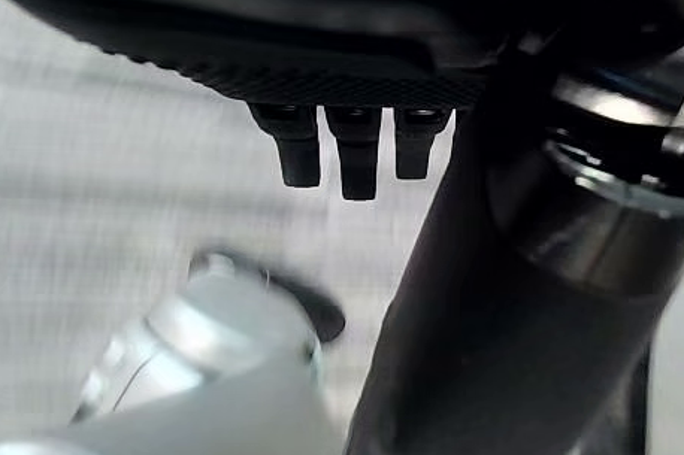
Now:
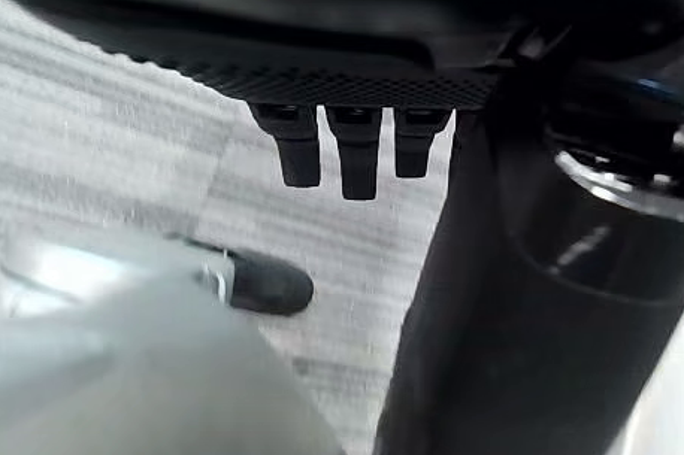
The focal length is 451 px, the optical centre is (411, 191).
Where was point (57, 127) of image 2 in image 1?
[130, 194]
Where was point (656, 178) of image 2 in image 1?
on the gripper
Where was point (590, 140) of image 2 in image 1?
on the gripper
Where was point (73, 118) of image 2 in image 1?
[143, 182]
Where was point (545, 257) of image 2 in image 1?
on the gripper
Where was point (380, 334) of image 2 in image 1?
hidden
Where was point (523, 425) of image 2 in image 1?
on the gripper
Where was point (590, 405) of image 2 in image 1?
on the gripper
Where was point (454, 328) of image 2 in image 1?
on the gripper
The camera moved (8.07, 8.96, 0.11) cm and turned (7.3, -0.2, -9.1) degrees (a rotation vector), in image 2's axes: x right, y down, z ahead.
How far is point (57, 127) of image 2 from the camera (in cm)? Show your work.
Match in image 1: (130, 194)
Lens distortion: small
Without the rotation = (130, 194) rotated by (-7.3, 0.2, 9.1) degrees = (130, 207)
Disparity in y = 207 - 127 = 80 px
Pixels from centre = 207 - 191 = 16 px
Depth = (focal length * move down - pixels from centre * move ahead) / disparity = (451 * 8.96 - 16 * 0.11) / 80 = (4040.96 - 1.76) / 80 = 4039.2 / 80 = 50.5 cm
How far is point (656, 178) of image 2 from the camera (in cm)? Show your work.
Match in image 1: it moves with the camera, so can't triangulate
Depth: about 6.6 cm
